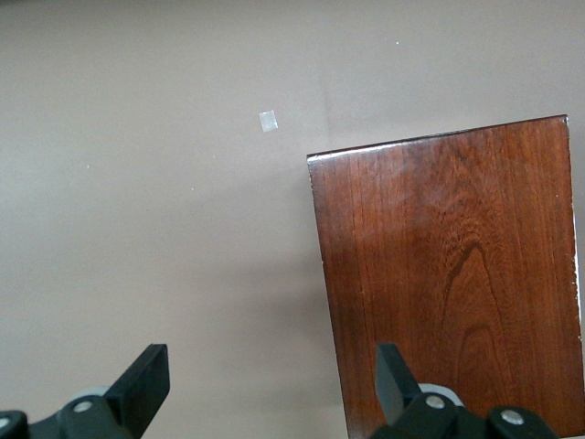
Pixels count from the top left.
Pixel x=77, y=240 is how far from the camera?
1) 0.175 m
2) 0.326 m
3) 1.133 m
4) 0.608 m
4

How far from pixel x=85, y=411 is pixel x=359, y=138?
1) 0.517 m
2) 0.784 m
1

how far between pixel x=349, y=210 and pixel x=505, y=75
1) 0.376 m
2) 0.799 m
1

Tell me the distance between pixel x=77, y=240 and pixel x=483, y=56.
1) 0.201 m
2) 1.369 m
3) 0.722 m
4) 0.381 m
3

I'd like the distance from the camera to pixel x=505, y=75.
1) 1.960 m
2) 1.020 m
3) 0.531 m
3

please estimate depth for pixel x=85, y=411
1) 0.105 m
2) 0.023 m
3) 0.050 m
1

